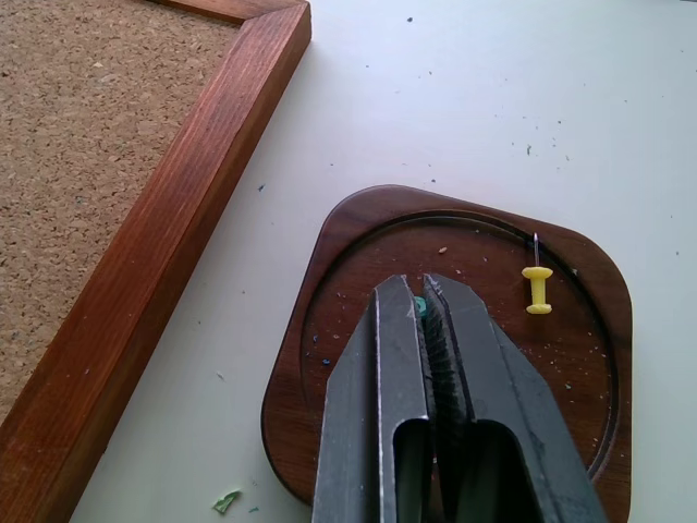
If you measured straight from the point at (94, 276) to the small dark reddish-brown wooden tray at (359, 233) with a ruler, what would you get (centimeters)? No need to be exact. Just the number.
8
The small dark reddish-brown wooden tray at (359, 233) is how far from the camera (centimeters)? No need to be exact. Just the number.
13
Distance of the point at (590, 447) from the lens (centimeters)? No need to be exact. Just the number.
12
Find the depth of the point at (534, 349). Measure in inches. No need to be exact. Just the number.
5
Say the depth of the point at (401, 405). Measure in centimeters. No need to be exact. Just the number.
6
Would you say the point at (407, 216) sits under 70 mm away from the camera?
nope
